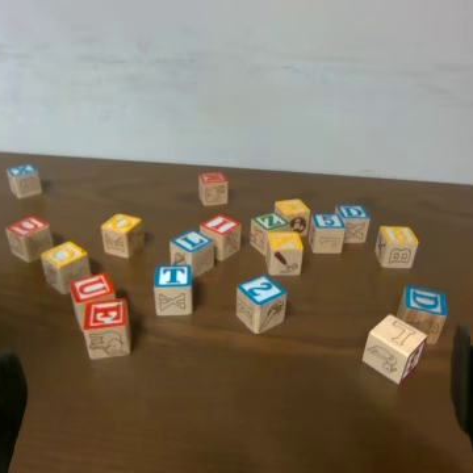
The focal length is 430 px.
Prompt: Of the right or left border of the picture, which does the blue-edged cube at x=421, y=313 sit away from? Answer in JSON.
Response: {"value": "left"}

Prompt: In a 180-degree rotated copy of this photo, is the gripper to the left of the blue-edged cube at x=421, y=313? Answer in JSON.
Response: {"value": "no"}

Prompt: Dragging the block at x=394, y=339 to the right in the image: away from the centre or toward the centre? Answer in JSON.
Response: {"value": "away from the centre"}

